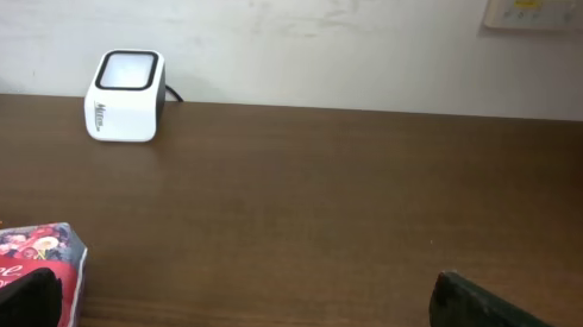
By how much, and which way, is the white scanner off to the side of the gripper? left 152mm
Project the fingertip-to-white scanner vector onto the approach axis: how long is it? around 388mm
